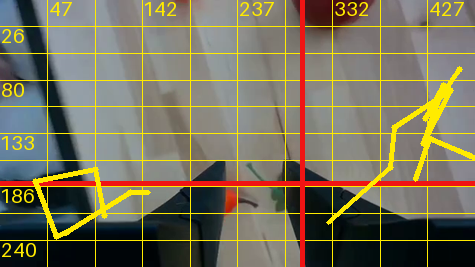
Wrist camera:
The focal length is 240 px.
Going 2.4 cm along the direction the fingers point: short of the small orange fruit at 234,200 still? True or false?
true
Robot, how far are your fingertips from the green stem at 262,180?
About 7.3 cm from the green stem at 262,180.
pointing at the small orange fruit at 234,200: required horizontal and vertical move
It needs 1.2 cm left and 5.2 cm down.
